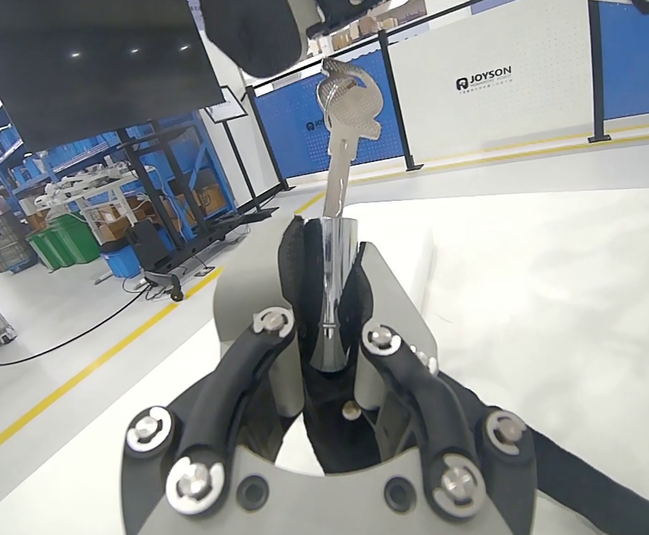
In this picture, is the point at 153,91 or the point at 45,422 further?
the point at 153,91

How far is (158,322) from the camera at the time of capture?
76.70 inches

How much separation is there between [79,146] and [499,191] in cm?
371.5

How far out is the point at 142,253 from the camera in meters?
2.173

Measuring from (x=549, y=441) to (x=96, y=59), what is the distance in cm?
255.7

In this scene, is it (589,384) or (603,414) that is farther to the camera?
(589,384)

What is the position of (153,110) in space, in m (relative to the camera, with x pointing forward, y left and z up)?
(2.156, 1.106, 1.010)

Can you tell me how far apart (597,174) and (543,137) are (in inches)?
33.64

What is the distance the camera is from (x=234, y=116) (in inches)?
114.84

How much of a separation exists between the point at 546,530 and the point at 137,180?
295.6cm

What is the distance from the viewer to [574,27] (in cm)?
209.9

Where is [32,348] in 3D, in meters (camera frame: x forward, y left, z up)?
(2.166, 1.871, -0.523)

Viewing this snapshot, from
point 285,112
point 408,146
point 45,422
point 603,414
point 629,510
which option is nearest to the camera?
point 629,510

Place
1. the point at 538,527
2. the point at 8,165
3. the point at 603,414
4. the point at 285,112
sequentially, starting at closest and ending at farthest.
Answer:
the point at 538,527
the point at 603,414
the point at 285,112
the point at 8,165

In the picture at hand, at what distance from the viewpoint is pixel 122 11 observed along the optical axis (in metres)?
1.980

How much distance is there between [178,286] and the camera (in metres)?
2.080

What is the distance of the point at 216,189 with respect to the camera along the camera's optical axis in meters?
3.239

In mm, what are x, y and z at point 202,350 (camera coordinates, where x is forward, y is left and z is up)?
(421, 147, -100)

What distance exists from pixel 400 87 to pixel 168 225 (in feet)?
7.124

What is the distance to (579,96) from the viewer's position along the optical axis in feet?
7.578

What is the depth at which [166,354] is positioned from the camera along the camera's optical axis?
162.7cm

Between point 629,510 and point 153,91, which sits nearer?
point 629,510

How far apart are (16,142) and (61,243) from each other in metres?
1.332
